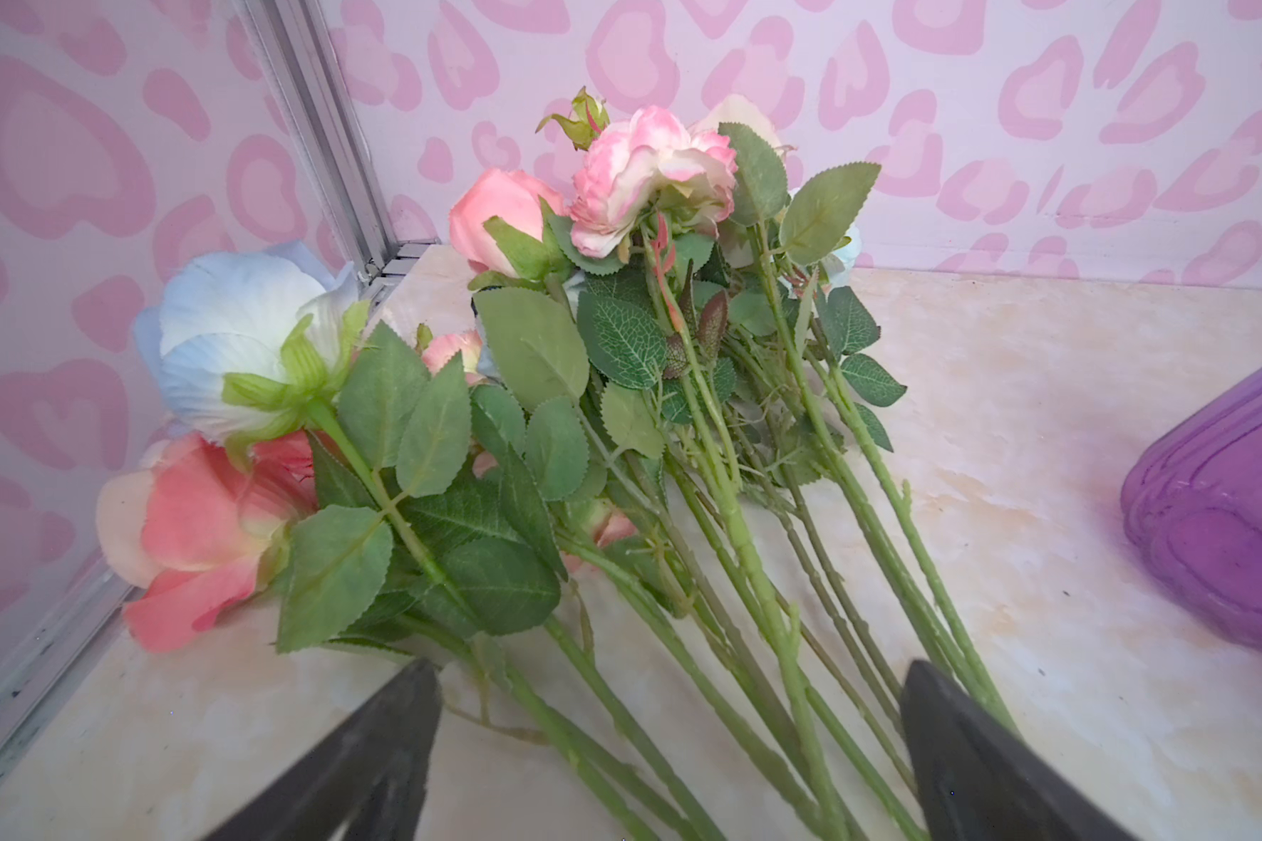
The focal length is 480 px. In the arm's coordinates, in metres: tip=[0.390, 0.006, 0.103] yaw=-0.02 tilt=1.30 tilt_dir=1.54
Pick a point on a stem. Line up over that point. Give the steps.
Stem: pixel (623, 721)
Where the gripper would land: (656, 793)
Error right in the image ≈ -0.011 m
Error up in the image ≈ 0.017 m
Image right, in the arm's axes = (cos(yaw), sin(yaw)) = (cos(-0.02), sin(-0.02)) = (1.000, -0.020)
Image up, in the arm's axes = (-sin(yaw), cos(yaw)) = (0.020, 1.000)
Move = error right × image right + error up × image up = -0.011 × (1.000, -0.020) + 0.017 × (0.020, 1.000) = (-0.011, 0.017) m
Target = tip + move = (0.390, 0.006) + (-0.011, 0.017) = (0.379, 0.023) m
Distance to move = √((-0.011)² + 0.017²) = 0.02025 m
Already lined up (within 0.02 m)? 0.02025 ≥ 0.02, so no
